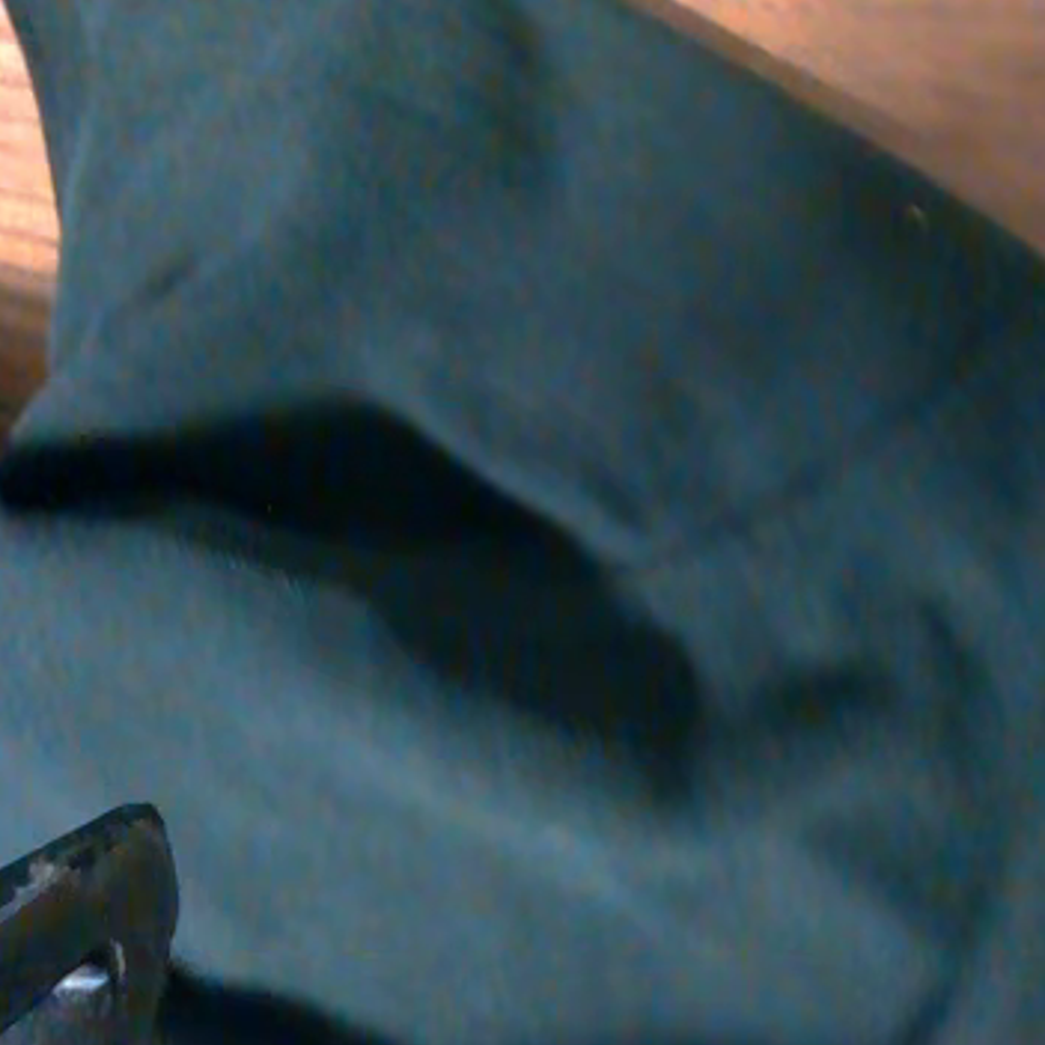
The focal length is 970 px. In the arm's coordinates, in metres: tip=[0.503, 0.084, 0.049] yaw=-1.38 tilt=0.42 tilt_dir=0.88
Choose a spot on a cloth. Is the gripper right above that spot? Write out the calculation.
Cloth: at (576, 546)
Spot straight below the gripper: (743, 723)
Gap right in the image ~ -0.026 m
Gap up in the image ~ 0.026 m
Image right, in the arm's axes = (cos(yaw), sin(yaw)) = (cos(-1.38), sin(-1.38)) = (0.190, -0.982)
Image up, in the arm's axes = (-sin(yaw), cos(yaw)) = (0.982, 0.190)
Move = gap right * image right + gap up * image up = -0.026 * (0.190, -0.982) + 0.026 * (0.982, 0.190) = (0.021, 0.030) m
Goal = tip + move = (0.503, 0.084) + (0.021, 0.030) = (0.524, 0.114) m
Length of the move = sqrt(0.021**2 + 0.030**2) = 0.037 m
Lined up (within 0.02 m)? 0.037 >= 0.02, so no
